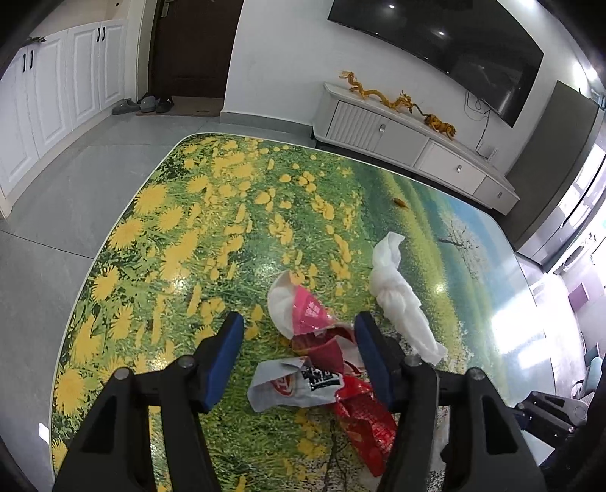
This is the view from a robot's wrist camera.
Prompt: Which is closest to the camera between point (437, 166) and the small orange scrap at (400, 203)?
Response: The closer one is the small orange scrap at (400, 203).

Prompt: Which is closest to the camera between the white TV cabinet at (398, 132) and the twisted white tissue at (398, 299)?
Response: The closer one is the twisted white tissue.

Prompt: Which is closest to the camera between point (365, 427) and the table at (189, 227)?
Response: The closer one is point (365, 427).

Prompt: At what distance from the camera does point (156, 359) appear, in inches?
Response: Close to 4.2 in.

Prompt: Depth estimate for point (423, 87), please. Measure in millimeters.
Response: It's about 1045 mm away.

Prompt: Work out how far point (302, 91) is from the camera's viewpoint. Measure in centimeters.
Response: About 116.6 cm from the camera.

